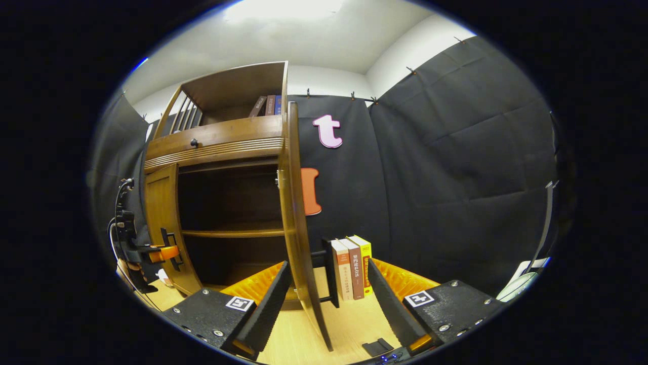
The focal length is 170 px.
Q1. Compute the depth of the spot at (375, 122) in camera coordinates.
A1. Somewhere near 48.7 in.

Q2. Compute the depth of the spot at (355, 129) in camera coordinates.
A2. Somewhere near 46.1 in.

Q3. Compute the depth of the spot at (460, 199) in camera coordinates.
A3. Somewhere near 23.9 in.

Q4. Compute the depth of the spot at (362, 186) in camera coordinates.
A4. Somewhere near 43.4 in.

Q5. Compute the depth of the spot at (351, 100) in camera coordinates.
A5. Somewhere near 49.0 in.

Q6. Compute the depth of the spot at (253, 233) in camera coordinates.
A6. Somewhere near 17.1 in.

